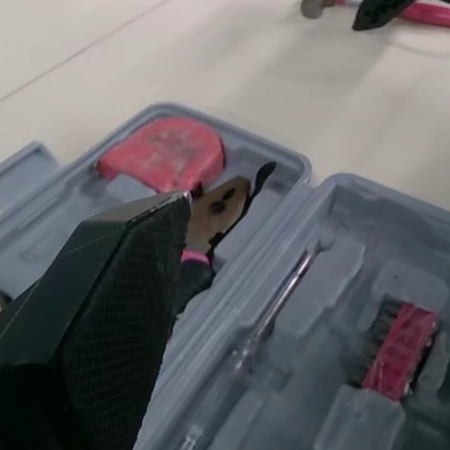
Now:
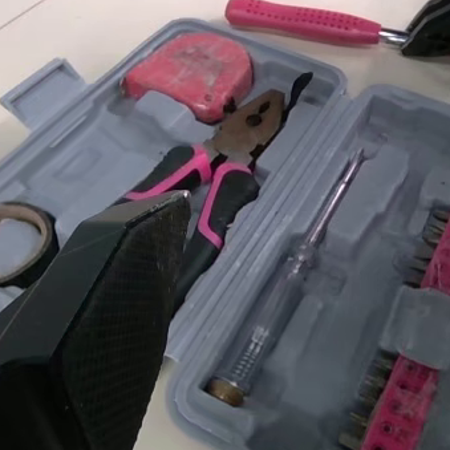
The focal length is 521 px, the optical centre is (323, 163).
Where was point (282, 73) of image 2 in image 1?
[252, 159]
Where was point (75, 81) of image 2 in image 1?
[49, 164]
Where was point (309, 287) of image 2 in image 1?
[251, 383]
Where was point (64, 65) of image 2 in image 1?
[40, 149]
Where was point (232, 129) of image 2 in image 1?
[195, 216]
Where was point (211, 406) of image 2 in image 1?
out of view
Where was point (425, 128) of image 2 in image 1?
[385, 219]
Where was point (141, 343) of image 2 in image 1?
on the gripper
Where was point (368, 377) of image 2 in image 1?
out of view
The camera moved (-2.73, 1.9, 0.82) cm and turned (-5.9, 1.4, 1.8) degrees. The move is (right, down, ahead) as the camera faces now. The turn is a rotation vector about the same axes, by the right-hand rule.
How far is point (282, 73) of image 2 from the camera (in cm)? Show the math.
Match in image 1: (252, 159)
Lens distortion: small
Corrected for the turn = (252, 159) rotated by (5.9, -1.4, -1.8) degrees = (238, 107)
Disparity in x = 238 - 282 = -44 px
Pixels from centre = 238 - 323 = -85 px
Depth = (focal length * move right - pixels from centre * move ahead) / disparity = (521 * (-2.73) - (-85) * 0.82) / (-44) = (-1422.33 - (-69.7)) / (-44) = -1352.63 / (-44) = 30.7 cm
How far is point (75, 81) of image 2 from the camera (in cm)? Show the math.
Match in image 1: (49, 164)
Lens distortion: small
Corrected for the turn = (49, 164) rotated by (5.9, -1.4, -1.8) degrees = (31, 119)
Disparity in x = 31 - 75 = -44 px
Pixels from centre = 31 - 323 = -292 px
Depth = (focal length * move right - pixels from centre * move ahead) / disparity = (521 * (-2.73) - (-292) * 0.82) / (-44) = (-1422.33 - (-239.44)) / (-44) = -1182.89 / (-44) = 26.9 cm
